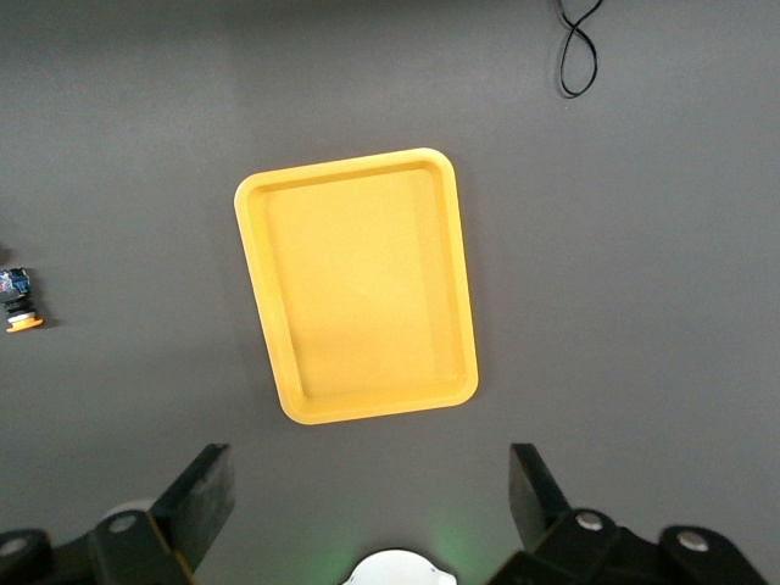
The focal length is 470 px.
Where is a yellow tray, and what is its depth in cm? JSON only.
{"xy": [354, 243], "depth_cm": 60.2}
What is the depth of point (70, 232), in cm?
60.6
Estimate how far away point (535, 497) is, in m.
0.119
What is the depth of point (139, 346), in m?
0.644
